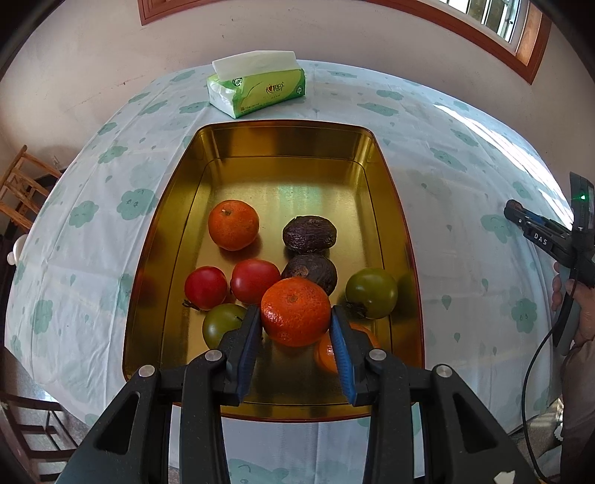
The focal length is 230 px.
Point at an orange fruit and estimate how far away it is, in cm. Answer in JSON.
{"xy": [294, 306], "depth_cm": 10.7}
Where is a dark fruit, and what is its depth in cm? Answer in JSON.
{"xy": [315, 267], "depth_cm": 14.9}
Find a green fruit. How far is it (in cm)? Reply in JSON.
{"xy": [370, 291], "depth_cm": 14.1}
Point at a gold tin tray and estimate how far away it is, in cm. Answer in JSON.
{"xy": [288, 168], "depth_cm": 23.0}
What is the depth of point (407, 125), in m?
0.296
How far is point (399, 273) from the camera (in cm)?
14.9
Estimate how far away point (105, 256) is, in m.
0.178
